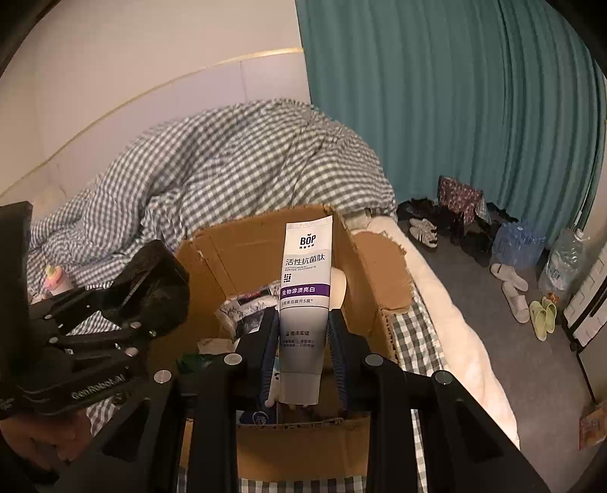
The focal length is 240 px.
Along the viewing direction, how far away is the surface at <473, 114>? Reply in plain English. Its depth is about 116.8 centimetres.
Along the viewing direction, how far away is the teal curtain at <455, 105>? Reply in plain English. Its depth is about 115.7 centimetres.
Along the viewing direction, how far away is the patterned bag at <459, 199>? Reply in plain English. Its depth is about 143.1 centimetres.
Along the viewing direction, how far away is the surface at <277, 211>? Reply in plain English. Its depth is about 33.3 centimetres.
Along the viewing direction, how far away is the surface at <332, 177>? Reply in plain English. Its depth is about 45.9 centimetres.
